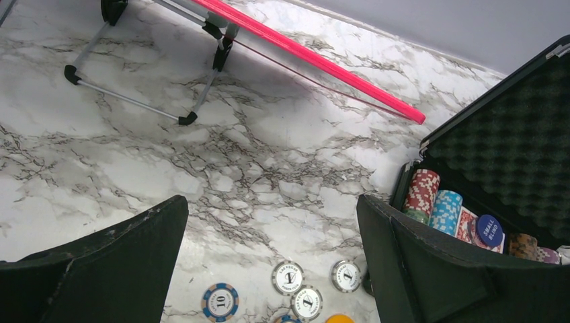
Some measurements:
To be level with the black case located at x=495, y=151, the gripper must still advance 7.2 inches.
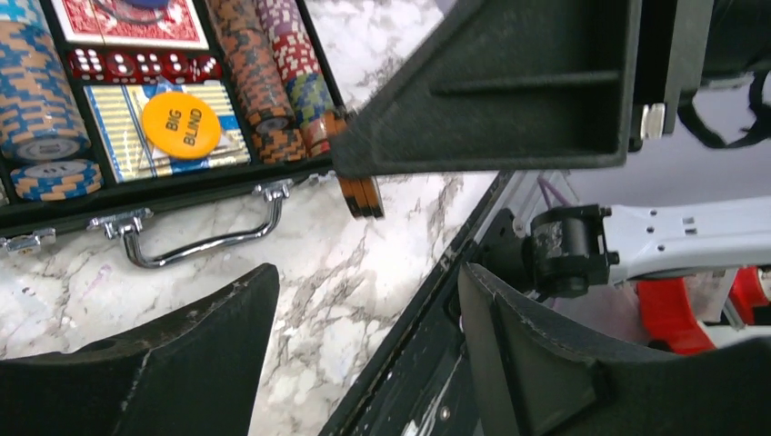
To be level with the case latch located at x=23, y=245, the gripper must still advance 1.7 inches.
